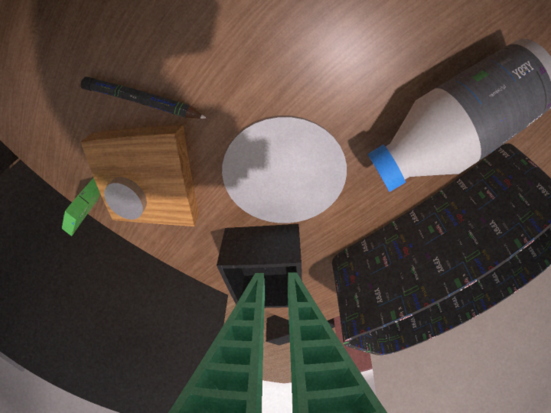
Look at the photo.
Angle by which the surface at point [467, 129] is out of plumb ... 63°
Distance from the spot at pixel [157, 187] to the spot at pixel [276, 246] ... 4.4 inches
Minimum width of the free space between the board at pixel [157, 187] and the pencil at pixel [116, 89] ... 0.3 inches
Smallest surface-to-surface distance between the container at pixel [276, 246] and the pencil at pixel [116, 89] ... 4.4 inches
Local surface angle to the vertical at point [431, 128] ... 33°
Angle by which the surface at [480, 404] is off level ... 90°
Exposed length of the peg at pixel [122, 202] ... 0.3 inches
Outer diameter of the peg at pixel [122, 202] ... 1.6 inches
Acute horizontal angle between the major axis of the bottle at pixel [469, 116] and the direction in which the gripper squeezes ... 39°
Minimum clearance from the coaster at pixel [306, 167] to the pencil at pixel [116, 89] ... 1.0 inches
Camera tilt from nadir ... 40°
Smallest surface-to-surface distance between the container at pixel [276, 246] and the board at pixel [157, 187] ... 1.1 inches
